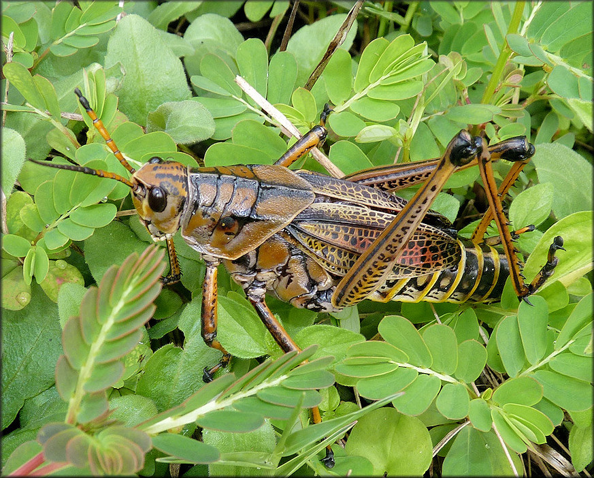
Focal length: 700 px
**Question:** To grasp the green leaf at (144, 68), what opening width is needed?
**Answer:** 0.7 inches.

